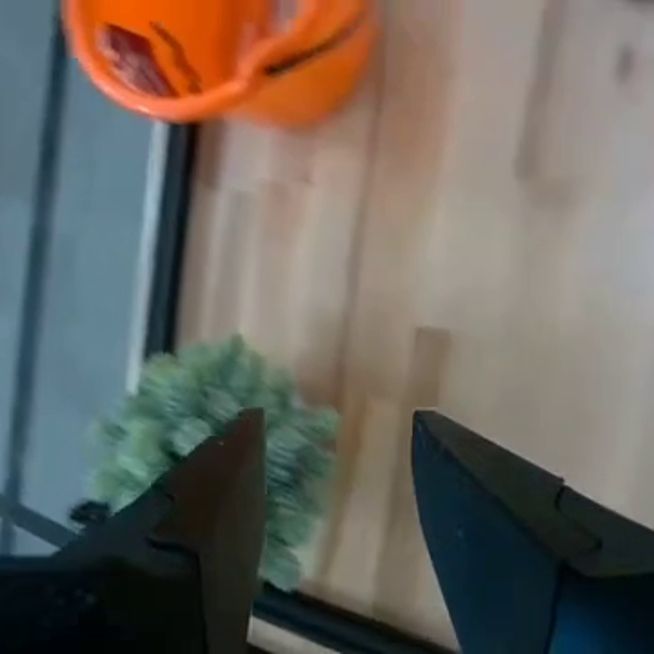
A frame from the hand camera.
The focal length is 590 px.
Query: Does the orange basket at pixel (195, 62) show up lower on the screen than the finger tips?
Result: No.
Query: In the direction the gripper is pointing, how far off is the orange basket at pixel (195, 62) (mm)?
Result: 336 millimeters.
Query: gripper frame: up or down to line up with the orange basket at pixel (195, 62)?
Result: Up.
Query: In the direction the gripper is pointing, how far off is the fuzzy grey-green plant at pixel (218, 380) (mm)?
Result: 208 millimeters.
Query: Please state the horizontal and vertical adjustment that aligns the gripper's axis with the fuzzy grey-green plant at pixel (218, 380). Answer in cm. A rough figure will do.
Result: 5 centimeters left, 8 centimeters down.
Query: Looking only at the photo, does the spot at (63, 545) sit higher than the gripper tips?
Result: No.
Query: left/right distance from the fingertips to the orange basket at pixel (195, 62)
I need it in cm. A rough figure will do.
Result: 7 centimeters left.
